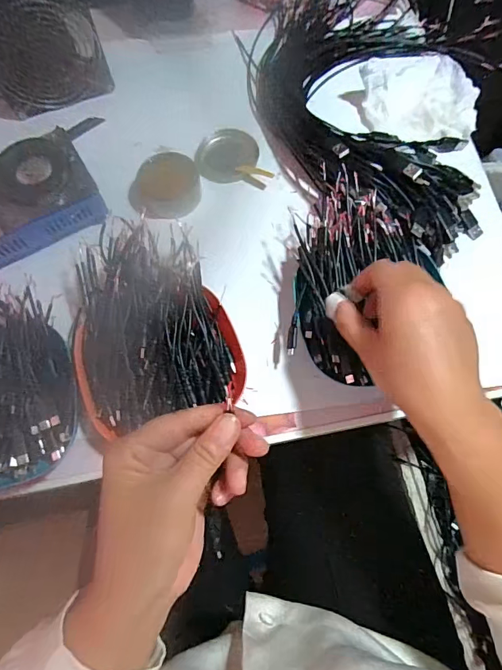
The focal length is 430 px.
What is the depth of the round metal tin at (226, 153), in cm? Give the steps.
Edge pixels: (194, 156), (259, 156)
Actual size ≈ 7.1 cm
Size in the image = 259 - 194 = 65 px
Depth = focal length · actual size / size in the image = 430 · 7.1 / 65 = 47.0 cm
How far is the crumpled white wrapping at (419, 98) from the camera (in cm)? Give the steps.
Edge pixels: (364, 98), (477, 98)
Actual size ≈ 12.7 cm
Size in the image = 477 - 364 = 113 px
Depth = focal length · actual size / size in the image = 430 · 12.7 / 113 = 48.3 cm
